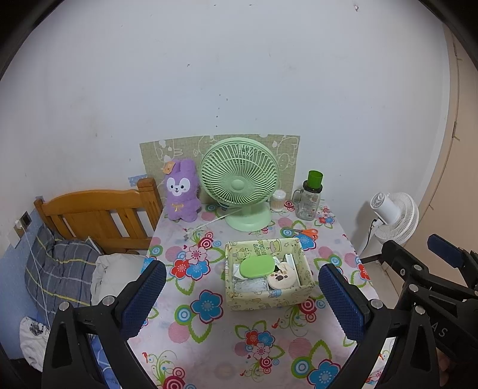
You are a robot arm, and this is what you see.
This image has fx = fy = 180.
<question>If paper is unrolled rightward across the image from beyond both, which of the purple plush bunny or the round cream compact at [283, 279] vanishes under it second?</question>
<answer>The round cream compact.</answer>
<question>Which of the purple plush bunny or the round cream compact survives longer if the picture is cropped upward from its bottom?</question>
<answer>The purple plush bunny.</answer>
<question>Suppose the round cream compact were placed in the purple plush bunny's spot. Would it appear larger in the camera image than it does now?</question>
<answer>No.</answer>
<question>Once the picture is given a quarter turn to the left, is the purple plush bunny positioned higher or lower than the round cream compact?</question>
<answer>Lower.</answer>
